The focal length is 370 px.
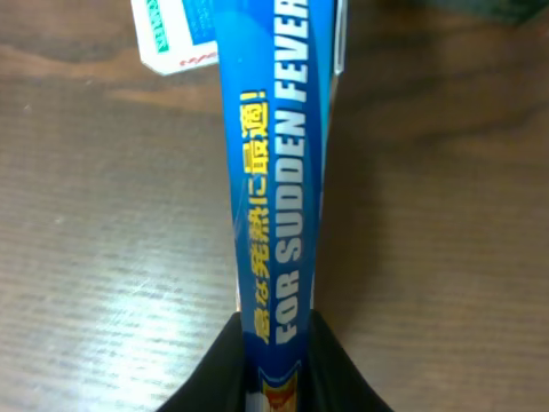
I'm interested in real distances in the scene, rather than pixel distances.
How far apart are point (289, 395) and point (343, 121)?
0.123m

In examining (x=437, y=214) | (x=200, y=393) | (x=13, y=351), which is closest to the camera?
(x=200, y=393)

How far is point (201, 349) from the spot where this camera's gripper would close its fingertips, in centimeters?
9.8

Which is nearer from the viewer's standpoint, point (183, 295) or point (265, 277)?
point (265, 277)

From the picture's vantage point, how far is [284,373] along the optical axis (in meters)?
0.071

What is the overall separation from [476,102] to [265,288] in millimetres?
142

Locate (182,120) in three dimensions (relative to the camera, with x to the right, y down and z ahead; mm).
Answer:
(-43, -40, 172)

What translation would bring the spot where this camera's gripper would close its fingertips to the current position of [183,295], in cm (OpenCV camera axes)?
(-4.4, 0.9, 8.4)

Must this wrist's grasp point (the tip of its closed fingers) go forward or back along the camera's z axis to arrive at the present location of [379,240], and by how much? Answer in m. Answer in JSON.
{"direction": "forward", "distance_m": 0.074}

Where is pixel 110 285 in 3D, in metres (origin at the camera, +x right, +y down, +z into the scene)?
(-0.080, 0.039, 0.181)

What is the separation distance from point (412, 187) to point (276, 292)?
0.118 m

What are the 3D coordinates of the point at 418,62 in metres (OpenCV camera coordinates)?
(0.063, -0.063, 0.161)

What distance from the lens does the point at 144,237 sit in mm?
178

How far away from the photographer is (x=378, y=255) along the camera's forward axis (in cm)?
16.9

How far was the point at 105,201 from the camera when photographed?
0.584ft

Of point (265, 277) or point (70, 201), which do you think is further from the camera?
point (70, 201)

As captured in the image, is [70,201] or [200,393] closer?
[200,393]

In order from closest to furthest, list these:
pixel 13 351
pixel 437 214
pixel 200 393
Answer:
pixel 200 393
pixel 437 214
pixel 13 351

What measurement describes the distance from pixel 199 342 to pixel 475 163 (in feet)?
0.499

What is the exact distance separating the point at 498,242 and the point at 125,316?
0.585ft

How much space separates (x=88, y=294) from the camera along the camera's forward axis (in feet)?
0.598

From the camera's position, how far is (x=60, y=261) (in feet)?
0.598

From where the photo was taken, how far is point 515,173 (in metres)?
0.162

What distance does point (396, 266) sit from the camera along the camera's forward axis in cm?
16.9

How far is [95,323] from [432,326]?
0.162 metres

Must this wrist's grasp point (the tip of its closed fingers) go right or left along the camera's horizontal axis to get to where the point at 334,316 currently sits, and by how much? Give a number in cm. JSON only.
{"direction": "right", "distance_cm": 2.8}

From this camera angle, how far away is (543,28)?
15.6 centimetres
